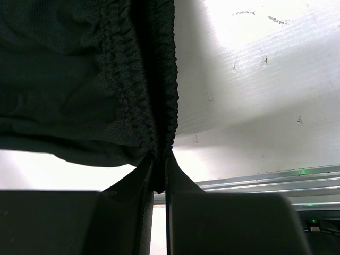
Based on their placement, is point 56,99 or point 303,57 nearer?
point 303,57

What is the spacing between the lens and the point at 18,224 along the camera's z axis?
0.031 m

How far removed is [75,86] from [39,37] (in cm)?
5.6

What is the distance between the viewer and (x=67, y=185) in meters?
0.371

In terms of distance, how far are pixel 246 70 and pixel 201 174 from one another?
0.124 metres

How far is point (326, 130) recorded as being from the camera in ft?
0.526

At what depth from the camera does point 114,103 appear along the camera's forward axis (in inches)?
8.01

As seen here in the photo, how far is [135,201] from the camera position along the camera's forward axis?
0.204 feet

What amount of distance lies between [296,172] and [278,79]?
92 millimetres

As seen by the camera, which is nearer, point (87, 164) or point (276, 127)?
point (276, 127)

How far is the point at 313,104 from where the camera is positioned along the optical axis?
15.4 cm

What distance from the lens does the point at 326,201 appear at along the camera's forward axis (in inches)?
7.66

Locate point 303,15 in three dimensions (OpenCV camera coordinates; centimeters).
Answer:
(8.4, -7.3, 13.0)

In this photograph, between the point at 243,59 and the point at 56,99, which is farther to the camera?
the point at 56,99

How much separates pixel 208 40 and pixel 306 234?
196 mm

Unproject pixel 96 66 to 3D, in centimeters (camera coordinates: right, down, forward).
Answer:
(-7.0, -6.1, 19.8)

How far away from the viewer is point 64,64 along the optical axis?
21.6 centimetres
